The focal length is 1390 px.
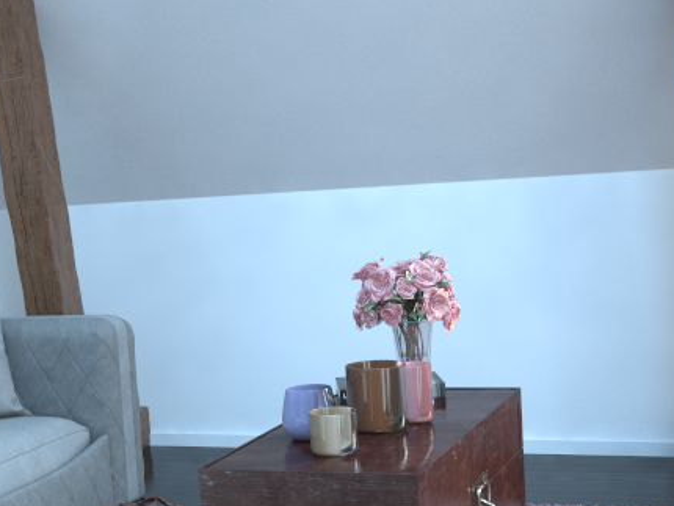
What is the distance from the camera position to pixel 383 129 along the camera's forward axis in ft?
15.7

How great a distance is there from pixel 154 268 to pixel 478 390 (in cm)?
224

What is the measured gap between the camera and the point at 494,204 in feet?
15.9

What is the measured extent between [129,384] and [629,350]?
5.49 feet

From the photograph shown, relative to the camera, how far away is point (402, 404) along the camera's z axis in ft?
9.38

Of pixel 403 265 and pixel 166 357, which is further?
pixel 166 357

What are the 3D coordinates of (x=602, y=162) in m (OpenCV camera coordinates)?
(0.86, -0.29, 4.71)

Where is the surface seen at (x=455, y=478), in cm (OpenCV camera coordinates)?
(23, 44, 271)

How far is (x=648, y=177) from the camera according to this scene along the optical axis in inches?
185

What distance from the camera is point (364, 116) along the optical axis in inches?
187

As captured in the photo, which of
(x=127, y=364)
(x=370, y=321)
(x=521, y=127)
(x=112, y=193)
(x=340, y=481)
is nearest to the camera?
(x=340, y=481)

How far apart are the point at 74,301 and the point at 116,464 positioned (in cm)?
78

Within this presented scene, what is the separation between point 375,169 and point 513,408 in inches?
71.8

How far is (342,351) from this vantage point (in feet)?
16.6

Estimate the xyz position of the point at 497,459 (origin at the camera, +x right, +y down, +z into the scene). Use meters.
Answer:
(0.35, 0.45, 3.07)

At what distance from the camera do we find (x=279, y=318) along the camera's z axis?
5.14m

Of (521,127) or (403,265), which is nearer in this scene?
(403,265)

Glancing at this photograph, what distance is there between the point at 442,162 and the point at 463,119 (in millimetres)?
206

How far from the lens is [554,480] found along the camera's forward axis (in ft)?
14.7

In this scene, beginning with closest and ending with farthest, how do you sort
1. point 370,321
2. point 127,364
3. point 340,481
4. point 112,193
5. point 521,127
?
point 340,481, point 370,321, point 127,364, point 521,127, point 112,193

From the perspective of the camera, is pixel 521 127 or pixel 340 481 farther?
pixel 521 127

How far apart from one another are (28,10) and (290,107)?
3.10 feet

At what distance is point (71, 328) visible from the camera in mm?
4281
